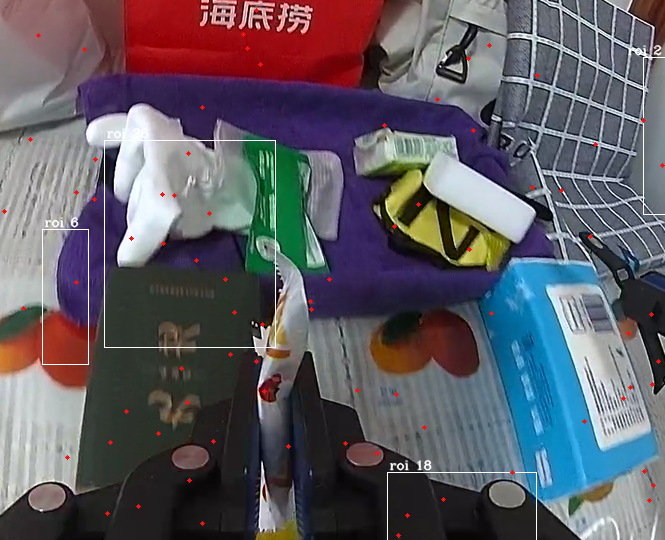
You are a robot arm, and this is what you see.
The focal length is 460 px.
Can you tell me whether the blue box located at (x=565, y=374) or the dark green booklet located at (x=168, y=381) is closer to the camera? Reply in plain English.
The dark green booklet, it seems.
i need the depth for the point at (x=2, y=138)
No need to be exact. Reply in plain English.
Roughly 30 cm.
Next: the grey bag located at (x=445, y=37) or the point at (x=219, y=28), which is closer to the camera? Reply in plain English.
The point at (x=219, y=28) is the nearer one.
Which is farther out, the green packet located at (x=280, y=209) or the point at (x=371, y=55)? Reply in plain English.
My answer is the point at (x=371, y=55).
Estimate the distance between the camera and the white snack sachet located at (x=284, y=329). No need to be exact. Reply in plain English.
11 cm or so.
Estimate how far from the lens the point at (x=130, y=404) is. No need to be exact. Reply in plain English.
Roughly 17 cm.
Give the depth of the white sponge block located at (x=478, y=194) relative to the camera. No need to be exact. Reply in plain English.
Close to 32 cm.
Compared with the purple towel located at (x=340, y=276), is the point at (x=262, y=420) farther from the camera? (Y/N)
N.
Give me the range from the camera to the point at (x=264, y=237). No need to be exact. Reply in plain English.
29 cm.
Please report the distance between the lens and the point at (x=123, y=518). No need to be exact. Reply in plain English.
That's 6 cm.
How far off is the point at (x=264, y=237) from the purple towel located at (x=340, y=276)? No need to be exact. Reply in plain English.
approx 6 cm
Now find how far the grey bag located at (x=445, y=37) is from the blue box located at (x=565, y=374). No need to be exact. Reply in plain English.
I'd say 34 cm.
